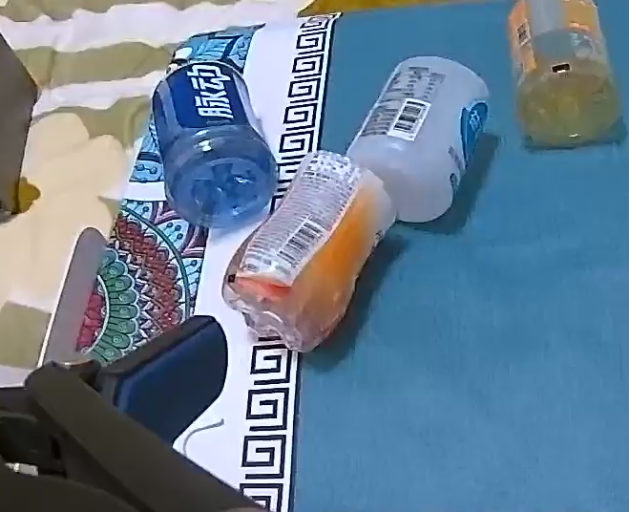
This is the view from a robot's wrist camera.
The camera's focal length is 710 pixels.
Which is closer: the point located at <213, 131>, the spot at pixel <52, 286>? The point located at <213, 131>.
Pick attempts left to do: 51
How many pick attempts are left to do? 51 pick attempts
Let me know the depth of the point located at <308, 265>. About 32.8 cm.
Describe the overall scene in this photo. Several plastic bottles in different colours lie on a teal cloth with a white border and a black geometric pattern. Colourful decorative designs and a cream and olive patterned fabric show on the left. Dark parts, probably of a gripper, reach in from the lower left corner.
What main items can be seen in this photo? Bottles, patterned cloth, dark gripper parts
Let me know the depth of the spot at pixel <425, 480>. About 31.1 cm.
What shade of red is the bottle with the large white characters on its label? That bottle isn't red; it is blue.
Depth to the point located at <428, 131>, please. About 35.1 cm.
